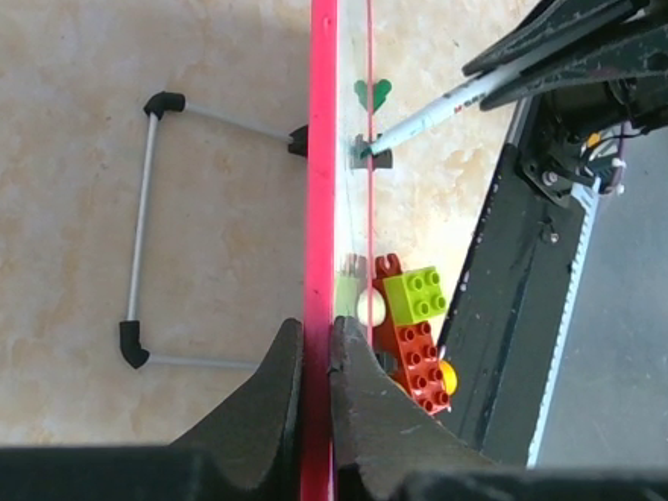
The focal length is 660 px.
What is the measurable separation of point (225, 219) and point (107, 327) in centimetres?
9.6

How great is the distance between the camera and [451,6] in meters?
0.565

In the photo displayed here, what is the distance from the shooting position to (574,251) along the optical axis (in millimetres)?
607

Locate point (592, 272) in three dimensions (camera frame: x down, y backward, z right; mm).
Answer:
(21, -621, 243)

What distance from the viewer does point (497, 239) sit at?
54.6cm

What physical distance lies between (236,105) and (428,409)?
23.2 centimetres

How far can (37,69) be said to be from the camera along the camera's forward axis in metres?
0.341

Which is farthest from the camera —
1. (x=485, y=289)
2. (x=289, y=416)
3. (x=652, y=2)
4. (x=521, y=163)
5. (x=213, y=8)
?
(x=521, y=163)

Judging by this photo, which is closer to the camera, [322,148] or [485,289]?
[322,148]

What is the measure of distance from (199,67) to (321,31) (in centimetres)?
26.6

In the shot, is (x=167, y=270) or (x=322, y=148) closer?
(x=322, y=148)

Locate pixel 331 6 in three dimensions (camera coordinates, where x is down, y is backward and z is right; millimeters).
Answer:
(-58, -155, -1)

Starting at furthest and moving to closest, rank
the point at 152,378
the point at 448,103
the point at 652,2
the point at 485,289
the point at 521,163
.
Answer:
1. the point at 521,163
2. the point at 485,289
3. the point at 152,378
4. the point at 448,103
5. the point at 652,2

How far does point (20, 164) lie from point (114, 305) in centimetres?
8.6

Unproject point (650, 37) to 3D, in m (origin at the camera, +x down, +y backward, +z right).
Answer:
(-0.074, -0.229, 0.110)

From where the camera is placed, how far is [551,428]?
54.6 centimetres

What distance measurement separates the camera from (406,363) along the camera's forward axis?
0.431 m

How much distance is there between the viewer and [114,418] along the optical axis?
13.24 inches

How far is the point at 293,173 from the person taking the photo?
16.97 inches

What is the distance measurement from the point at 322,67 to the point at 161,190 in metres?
0.240

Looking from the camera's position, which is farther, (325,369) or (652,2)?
(652,2)

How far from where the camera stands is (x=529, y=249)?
568 millimetres

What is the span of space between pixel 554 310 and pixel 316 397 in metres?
0.517
